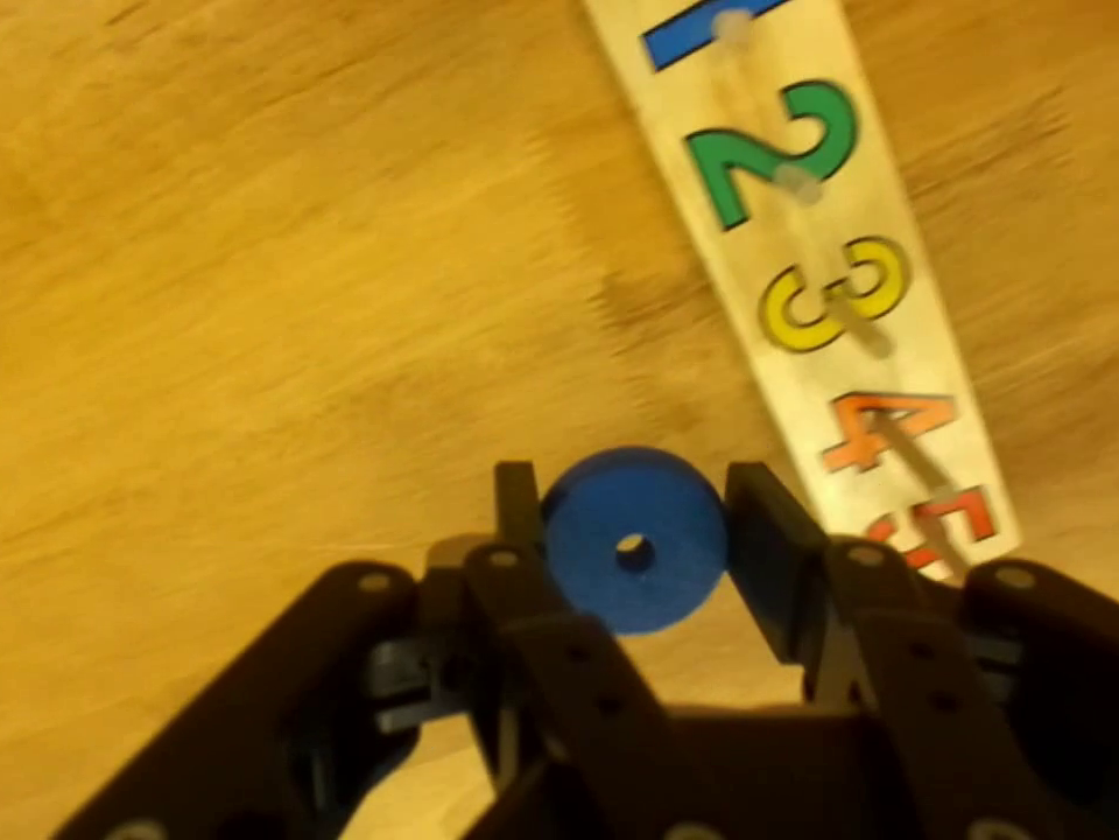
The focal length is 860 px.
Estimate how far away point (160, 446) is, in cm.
27.0
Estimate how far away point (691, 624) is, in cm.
30.0
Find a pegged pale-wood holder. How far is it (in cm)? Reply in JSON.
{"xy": [796, 221], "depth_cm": 23.4}
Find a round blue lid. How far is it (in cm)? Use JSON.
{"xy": [603, 547], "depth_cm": 16.3}
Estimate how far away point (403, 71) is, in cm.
22.1
